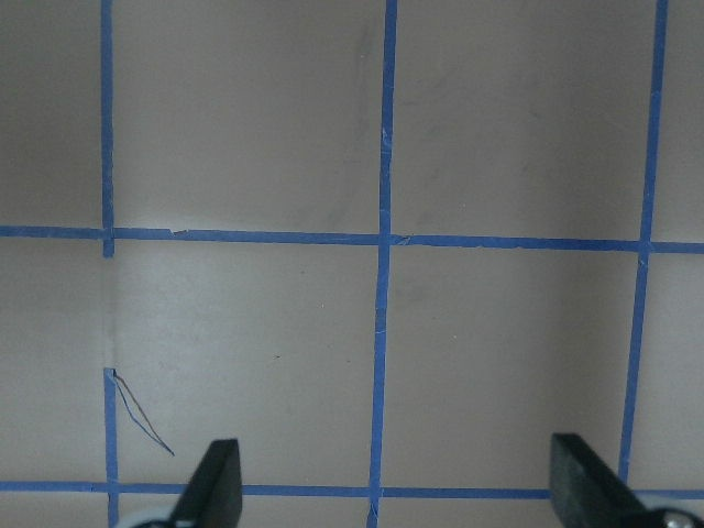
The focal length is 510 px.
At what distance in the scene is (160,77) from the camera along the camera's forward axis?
443 mm

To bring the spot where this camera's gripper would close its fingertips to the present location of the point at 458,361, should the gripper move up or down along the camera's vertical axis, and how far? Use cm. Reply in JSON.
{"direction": "down", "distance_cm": 3.3}

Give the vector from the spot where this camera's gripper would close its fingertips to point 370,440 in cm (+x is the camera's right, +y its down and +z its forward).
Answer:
(0.3, 10.9, 32.2)

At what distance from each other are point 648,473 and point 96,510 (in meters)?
0.53

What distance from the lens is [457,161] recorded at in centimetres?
45.6

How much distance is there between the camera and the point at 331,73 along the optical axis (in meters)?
0.45

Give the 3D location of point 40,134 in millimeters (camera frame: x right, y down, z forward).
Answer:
(-275, -113, 446)

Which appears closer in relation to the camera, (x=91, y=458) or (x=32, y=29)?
(x=32, y=29)

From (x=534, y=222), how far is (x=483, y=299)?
3.28 inches

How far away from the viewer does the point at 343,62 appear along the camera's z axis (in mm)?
445

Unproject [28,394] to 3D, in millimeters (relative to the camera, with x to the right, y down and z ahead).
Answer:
(-301, 120, 470)

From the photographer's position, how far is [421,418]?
481mm

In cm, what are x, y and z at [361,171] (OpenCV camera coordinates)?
(0.6, -8.3, 45.5)

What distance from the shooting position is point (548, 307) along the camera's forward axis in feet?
1.55

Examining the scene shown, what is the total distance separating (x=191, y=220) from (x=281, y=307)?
0.11m

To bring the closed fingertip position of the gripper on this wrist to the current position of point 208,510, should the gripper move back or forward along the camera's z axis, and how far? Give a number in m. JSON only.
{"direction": "back", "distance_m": 0.046}

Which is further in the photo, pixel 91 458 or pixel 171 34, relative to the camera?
pixel 91 458

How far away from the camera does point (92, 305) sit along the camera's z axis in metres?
0.46

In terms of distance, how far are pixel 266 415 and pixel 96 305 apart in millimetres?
184

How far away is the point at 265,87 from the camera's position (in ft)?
1.46

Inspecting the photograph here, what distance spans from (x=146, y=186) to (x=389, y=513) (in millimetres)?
378

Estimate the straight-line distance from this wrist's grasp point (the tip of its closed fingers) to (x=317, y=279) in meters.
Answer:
0.31

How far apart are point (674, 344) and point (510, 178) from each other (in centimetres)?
22.2

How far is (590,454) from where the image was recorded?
130 mm
